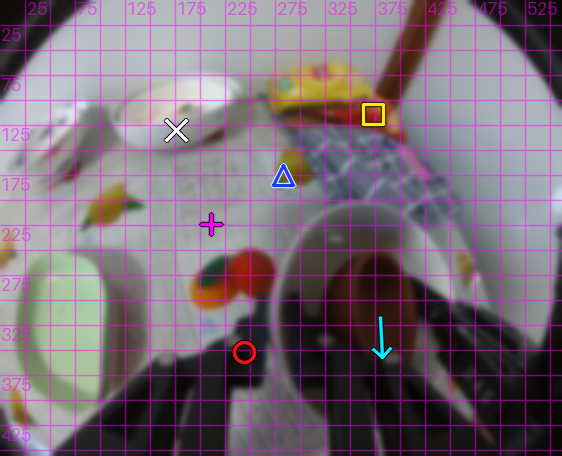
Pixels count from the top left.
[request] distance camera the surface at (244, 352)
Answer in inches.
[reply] Close to 2.9 inches.
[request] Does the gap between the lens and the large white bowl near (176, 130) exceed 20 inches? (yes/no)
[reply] No.
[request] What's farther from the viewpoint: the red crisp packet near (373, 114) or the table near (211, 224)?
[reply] I'd go with the red crisp packet.
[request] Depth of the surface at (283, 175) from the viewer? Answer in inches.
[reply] The depth is 10.8 inches.
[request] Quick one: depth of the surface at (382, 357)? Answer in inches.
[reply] Somewhere near 2.6 inches.
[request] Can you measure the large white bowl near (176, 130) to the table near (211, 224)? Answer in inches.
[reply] I'd say 4.8 inches.
